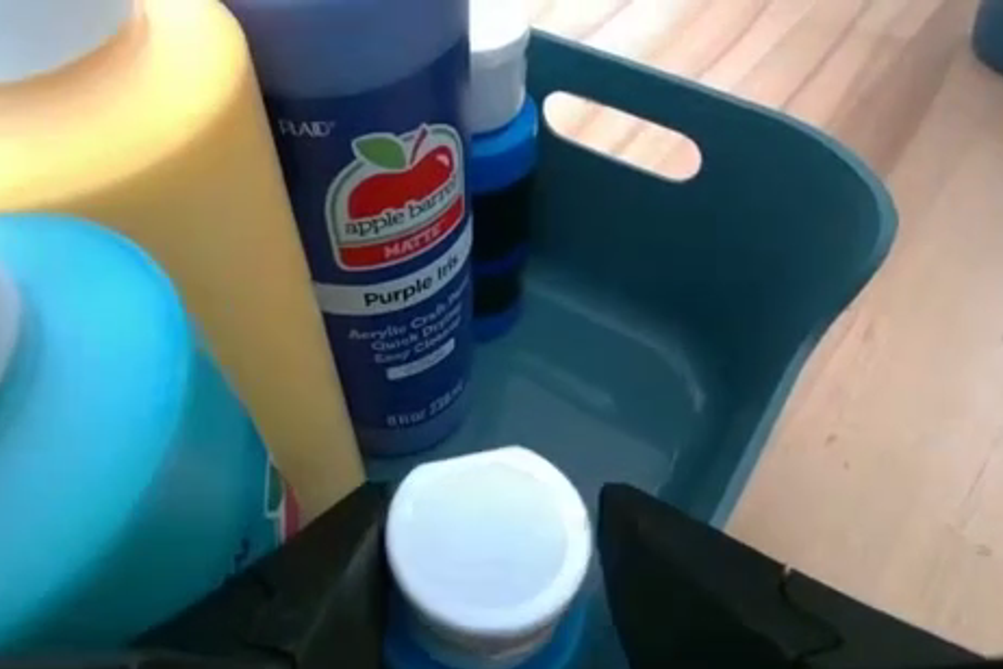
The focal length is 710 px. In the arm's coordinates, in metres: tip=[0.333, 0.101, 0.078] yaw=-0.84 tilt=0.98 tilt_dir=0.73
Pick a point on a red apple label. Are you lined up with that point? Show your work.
Red apple label: pixel (385, 218)
Where the gripper would land, going straight down: (500, 519)
Gap right in the picture ≈ -0.019 m
Gap up in the picture ≈ 0.053 m
Picture right, in the arm's axes = (cos(yaw), sin(yaw)) = (cos(-0.84), sin(-0.84)) = (0.667, -0.745)
Picture up, in the arm's axes = (-sin(yaw), cos(yaw)) = (0.745, 0.667)
Move = gap right × picture right + gap up × picture up = -0.019 × (0.667, -0.745) + 0.053 × (0.745, 0.667) = (0.027, 0.050) m
New position = tip + move = (0.333, 0.101) + (0.027, 0.050) = (0.360, 0.151) m
Distance to move = √(0.027² + 0.050²) = 0.057 m
Lined up (within 0.02 m)? 0.057 ≥ 0.02, so no
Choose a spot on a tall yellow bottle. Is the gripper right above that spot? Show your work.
Tall yellow bottle: pixel (118, 177)
Where the gripper would land, going straight down: (500, 519)
Gap right in the picture ≈ -0.043 m
Gap up in the picture ≈ 0.016 m
Picture right, in the arm's axes = (cos(yaw), sin(yaw)) = (cos(-0.84), sin(-0.84)) = (0.667, -0.745)
Picture up, in the arm's axes = (-sin(yaw), cos(yaw)) = (0.745, 0.667)
Move = gap right × picture right + gap up × picture up = -0.043 × (0.667, -0.745) + 0.016 × (0.745, 0.667) = (-0.017, 0.043) m
New position = tip + move = (0.333, 0.101) + (-0.017, 0.043) = (0.316, 0.144) m
Distance to move = √((-0.017)² + 0.043²) = 0.046 m
Lined up (within 0.02 m)? 0.046 ≥ 0.02, so no
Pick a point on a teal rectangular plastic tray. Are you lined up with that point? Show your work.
Teal rectangular plastic tray: pixel (778, 240)
Where the gripper would land, going straight down: (500, 519)
Gap right in the picture ≈ 0.077 m
Gap up in the picture ≈ 0.087 m
Picture right, in the arm's axes = (cos(yaw), sin(yaw)) = (cos(-0.84), sin(-0.84)) = (0.667, -0.745)
Picture up, in the arm's axes = (-sin(yaw), cos(yaw)) = (0.745, 0.667)
Move = gap right × picture right + gap up × picture up = 0.077 × (0.667, -0.745) + 0.087 × (0.745, 0.667) = (0.116, 0.001) m
New position = tip + move = (0.333, 0.101) + (0.116, 0.001) = (0.449, 0.102) m
Distance to move = √(0.116² + 0.001²) = 0.116 m
Lined up (within 0.02 m)? 0.116 ≥ 0.02, so no
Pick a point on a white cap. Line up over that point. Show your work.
White cap: pixel (483, 570)
Where the gripper would land, going straight down: (500, 519)
Gap right in the picture ≈ -0.003 m
Gap up in the picture ≈ -0.016 m
Picture right, in the arm's axes = (cos(yaw), sin(yaw)) = (cos(-0.84), sin(-0.84)) = (0.667, -0.745)
Picture up, in the arm's axes = (-sin(yaw), cos(yaw)) = (0.745, 0.667)
Move = gap right × picture right + gap up × picture up = -0.003 × (0.667, -0.745) + (-0.016) × (0.745, 0.667) = (-0.014, -0.008) m
New position = tip + move = (0.333, 0.101) + (-0.014, -0.008) = (0.319, 0.093) m
Distance to move = √((-0.014)² + (-0.008)²) = 0.016 m
Lined up before the move (within 0.02 m)? 0.016 < 0.02, so yes
